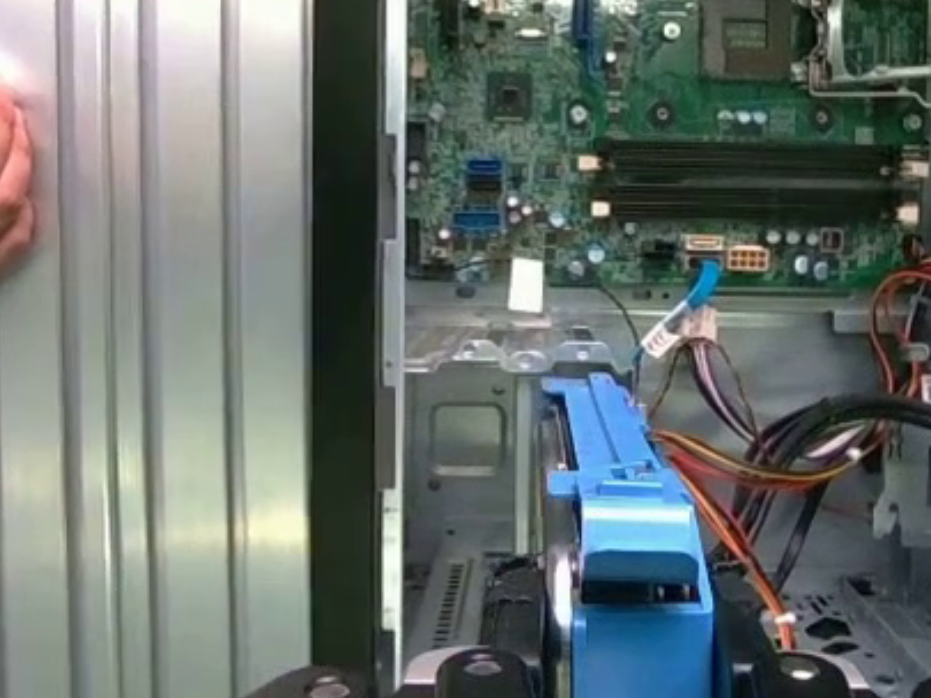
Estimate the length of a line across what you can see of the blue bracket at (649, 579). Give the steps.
Real size ≈ 1.9 cm
Opposite edges: (580, 586), (706, 574)
Size in the image = √((706 - 580)² + (586 - 574)²) = 127 px
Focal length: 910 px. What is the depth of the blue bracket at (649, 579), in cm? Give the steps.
Distance from the camera = focal length × real size / size in the image = 910 × 1.9 / 127 = 13.6 cm
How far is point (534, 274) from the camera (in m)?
0.377
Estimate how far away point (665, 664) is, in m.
0.130
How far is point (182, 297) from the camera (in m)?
0.442
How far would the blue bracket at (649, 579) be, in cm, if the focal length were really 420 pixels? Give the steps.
Distance from the camera = focal length × real size / size in the image = 420 × 1.9 / 127 = 6.3 cm
